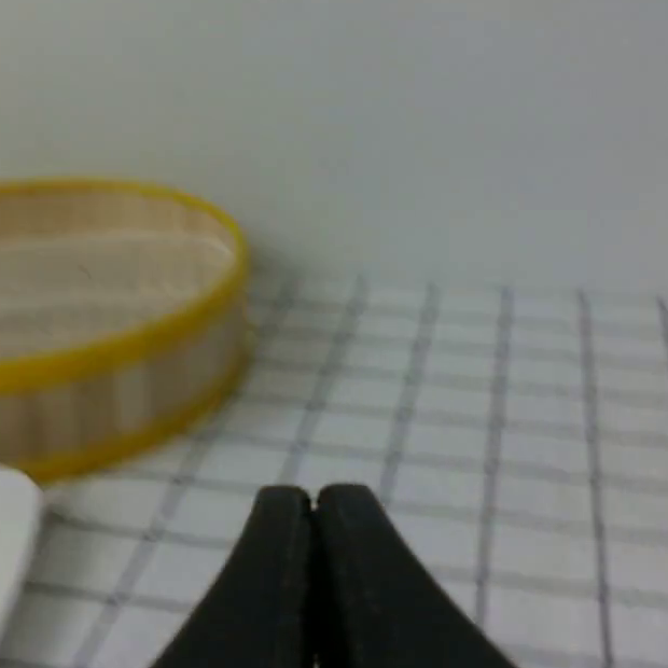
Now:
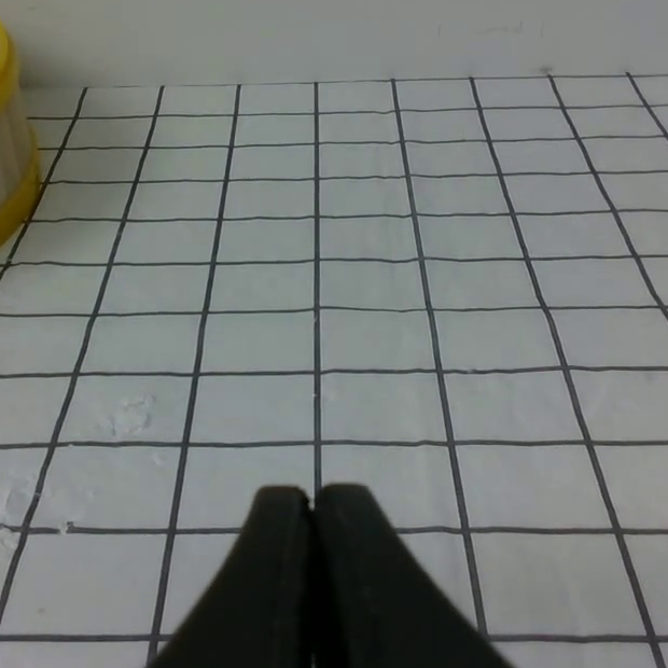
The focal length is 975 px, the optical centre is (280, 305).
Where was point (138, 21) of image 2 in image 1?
[347, 219]
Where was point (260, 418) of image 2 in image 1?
hidden
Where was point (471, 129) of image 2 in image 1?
[658, 348]
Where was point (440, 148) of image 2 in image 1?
[625, 364]
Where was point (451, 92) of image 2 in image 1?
[641, 308]
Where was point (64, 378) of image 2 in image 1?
hidden
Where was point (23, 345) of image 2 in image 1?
[215, 515]
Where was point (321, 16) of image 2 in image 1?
[517, 227]
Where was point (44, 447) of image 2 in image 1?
hidden
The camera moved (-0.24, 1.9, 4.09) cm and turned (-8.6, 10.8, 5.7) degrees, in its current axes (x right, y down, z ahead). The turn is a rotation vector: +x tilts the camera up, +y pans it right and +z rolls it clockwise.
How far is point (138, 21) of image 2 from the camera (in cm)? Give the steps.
Match in image 1: (347, 219)
Lens distortion: small
Corrected for the turn = (347, 219) rotated by (8.6, -10.8, -5.7) degrees = (145, 70)
Parallax in y = 70 - 21 = 49 px
Pixels from centre = 70 - 305 = -235 px
Depth = (focal length × move down - pixels from centre × move ahead) / parallax = (975 × 1.9 - (-235) × 4.09) / 49 = (1852.5 - (-961.15)) / 49 = 2813.65 / 49 = 57.4 cm
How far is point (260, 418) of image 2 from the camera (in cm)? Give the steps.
Match in image 1: hidden, so can't triangulate
Depth ≈ 34.5 cm
